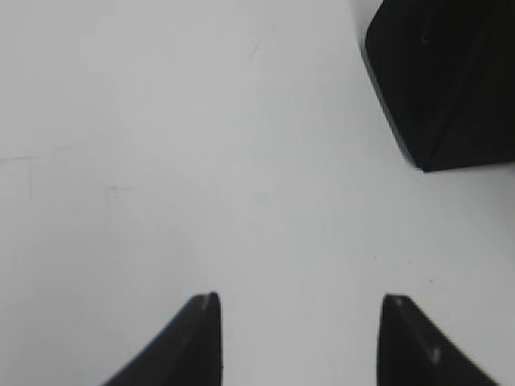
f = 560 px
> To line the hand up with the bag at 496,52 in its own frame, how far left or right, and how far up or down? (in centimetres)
12.1 centimetres to the right / 2.7 centimetres up.
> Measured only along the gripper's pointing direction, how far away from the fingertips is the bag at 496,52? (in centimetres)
~25.5 centimetres.
